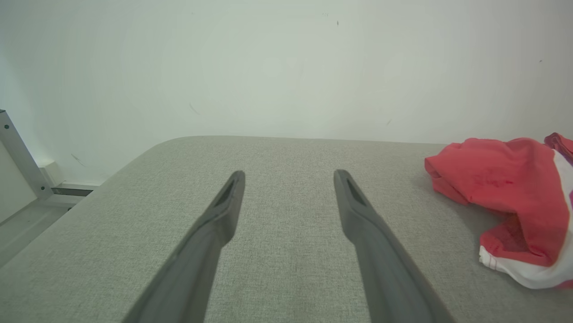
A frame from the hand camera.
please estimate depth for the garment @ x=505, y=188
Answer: 0.233 metres
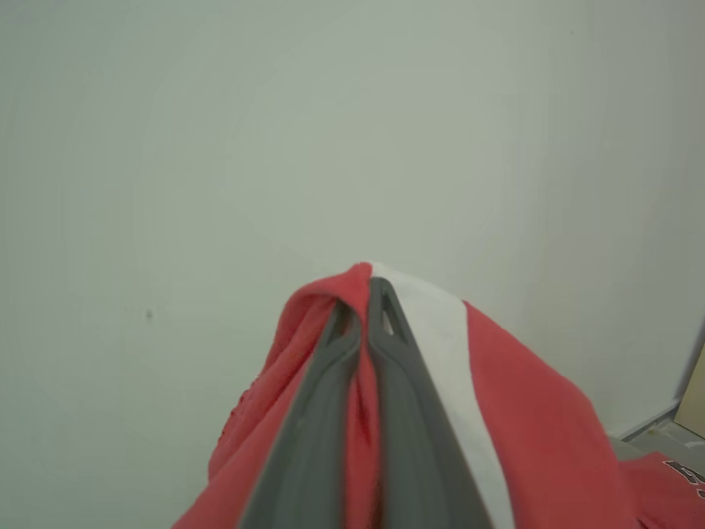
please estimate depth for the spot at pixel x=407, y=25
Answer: 0.433 metres
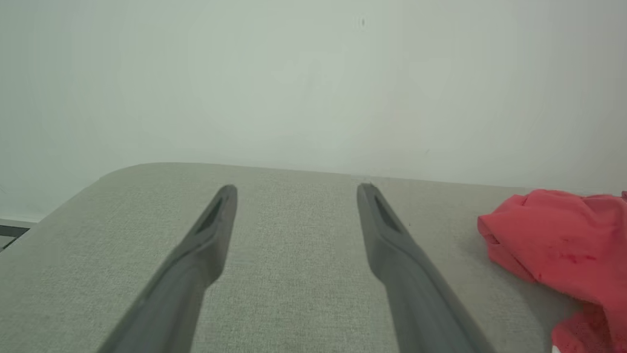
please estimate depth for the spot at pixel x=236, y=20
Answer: 0.559 metres
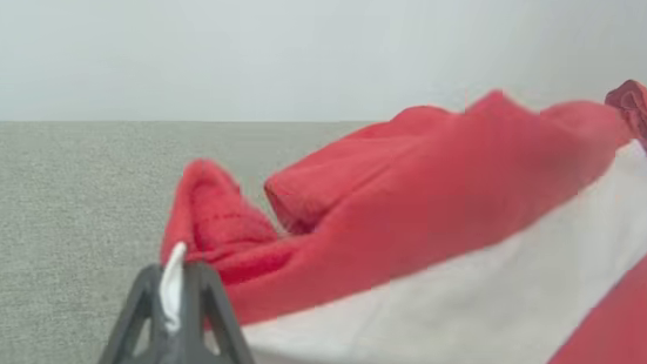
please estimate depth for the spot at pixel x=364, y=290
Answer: 0.134 metres
